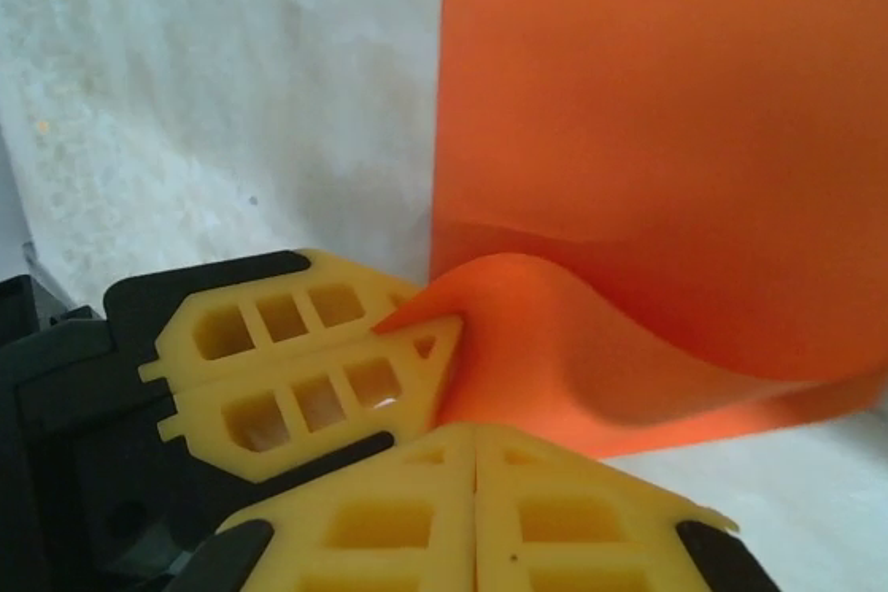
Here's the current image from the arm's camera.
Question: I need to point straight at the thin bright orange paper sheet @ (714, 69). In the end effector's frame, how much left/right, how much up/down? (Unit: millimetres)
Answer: right: 34 mm / up: 52 mm

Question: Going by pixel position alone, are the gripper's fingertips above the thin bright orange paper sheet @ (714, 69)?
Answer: no

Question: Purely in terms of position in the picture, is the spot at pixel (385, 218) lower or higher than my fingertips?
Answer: higher

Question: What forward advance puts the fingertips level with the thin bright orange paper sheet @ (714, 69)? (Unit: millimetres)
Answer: 23 mm

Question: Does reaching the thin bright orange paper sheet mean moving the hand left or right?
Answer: right

